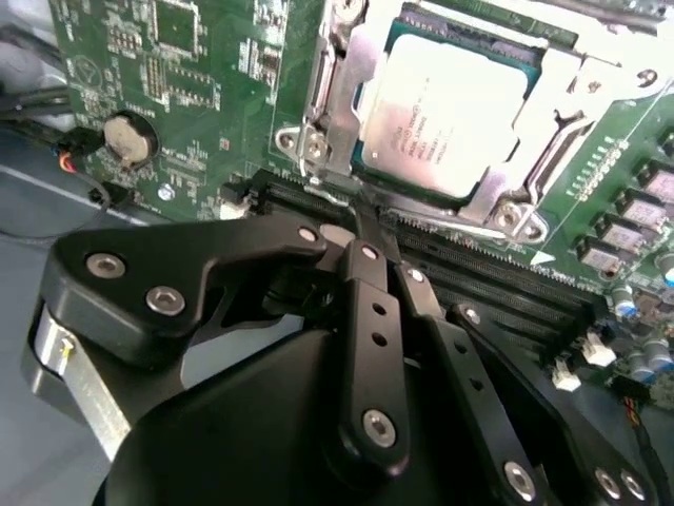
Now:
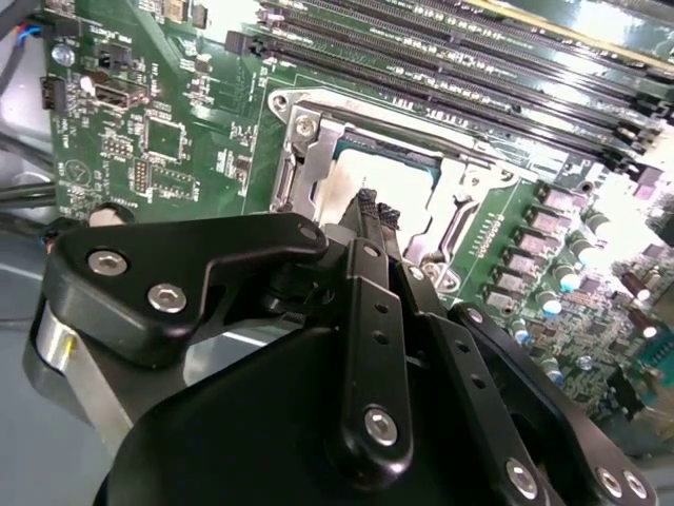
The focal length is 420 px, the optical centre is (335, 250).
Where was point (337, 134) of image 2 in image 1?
[392, 14]
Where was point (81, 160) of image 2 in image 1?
[89, 57]
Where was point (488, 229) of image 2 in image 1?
[600, 160]
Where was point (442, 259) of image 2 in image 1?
[527, 200]
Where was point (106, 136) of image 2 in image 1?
[111, 24]
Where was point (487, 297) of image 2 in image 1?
[583, 254]
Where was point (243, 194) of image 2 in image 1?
[272, 102]
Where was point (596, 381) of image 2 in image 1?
out of view
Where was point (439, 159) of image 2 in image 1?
[541, 52]
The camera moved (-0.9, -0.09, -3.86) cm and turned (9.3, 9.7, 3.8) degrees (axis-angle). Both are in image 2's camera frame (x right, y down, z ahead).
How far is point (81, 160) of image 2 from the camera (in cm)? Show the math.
In image 1: (89, 57)
Lens distortion: small
With the camera's turn undone = (89, 57) rotated by (-9.3, -9.7, -3.8) degrees = (-10, 136)
Shift in x = -10 - 81 = -91 px
Pixels from centre = -10 - 335 = -345 px
Depth = (focal length * move right - pixels from centre * move ahead) / shift = (420 * (-0.9) - (-345) * (-3.86)) / (-91) = (-378 - 1331.7) / (-91) = -1709.7 / (-91) = 18.8 cm
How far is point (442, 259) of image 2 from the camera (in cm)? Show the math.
In image 1: (527, 200)
Lens distortion: small
With the camera's turn undone = (527, 200) rotated by (-9.3, -9.7, -3.8) degrees = (444, 260)
Shift in x = 444 - 442 = 2 px, too small to triangulate
Depth by eye: about 18.4 cm
